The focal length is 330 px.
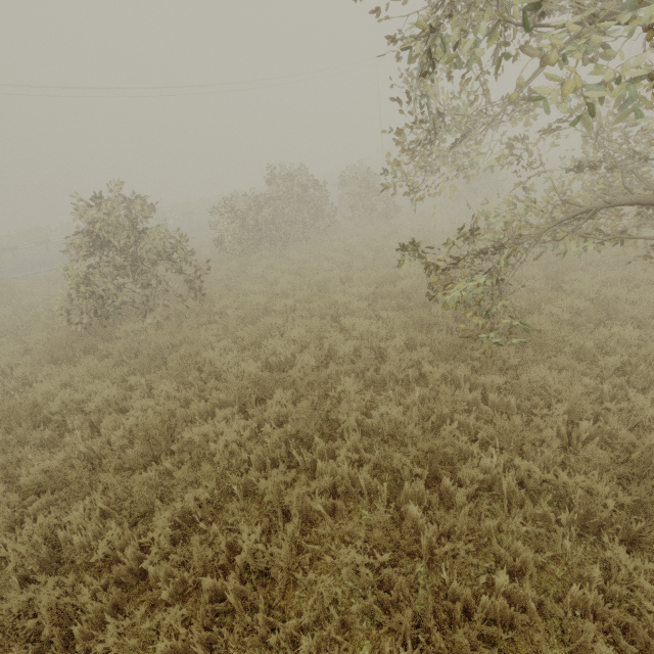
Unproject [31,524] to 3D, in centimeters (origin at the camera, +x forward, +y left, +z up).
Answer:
(388, 351, -234)

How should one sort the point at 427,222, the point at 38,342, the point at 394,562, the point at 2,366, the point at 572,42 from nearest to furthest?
1. the point at 572,42
2. the point at 394,562
3. the point at 2,366
4. the point at 38,342
5. the point at 427,222

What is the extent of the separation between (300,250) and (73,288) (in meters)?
8.31

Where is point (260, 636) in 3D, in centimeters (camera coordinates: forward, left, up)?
(288, 59, -272)

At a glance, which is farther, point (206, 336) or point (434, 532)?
point (206, 336)

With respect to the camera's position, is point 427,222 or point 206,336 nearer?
point 206,336

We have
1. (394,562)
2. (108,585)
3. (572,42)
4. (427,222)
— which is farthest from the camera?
(427,222)

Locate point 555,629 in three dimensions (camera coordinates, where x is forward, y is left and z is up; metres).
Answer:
(2.81, -1.96, -2.60)

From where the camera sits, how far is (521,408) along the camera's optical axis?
489cm

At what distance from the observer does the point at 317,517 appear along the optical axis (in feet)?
12.9

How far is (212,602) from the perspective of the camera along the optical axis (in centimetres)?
333

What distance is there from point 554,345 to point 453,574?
175 inches

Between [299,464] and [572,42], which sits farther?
[299,464]

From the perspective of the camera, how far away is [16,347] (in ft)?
29.1

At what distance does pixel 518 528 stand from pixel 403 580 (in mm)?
1391

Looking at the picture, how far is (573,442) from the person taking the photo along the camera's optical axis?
13.8 ft

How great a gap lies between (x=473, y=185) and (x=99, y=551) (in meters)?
20.8

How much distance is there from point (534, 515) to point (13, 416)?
29.1ft

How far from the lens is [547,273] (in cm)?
813

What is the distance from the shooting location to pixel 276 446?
4.80 meters

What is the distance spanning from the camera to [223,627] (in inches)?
117

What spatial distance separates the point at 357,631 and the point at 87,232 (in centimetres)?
1006

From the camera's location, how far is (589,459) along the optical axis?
13.0 feet
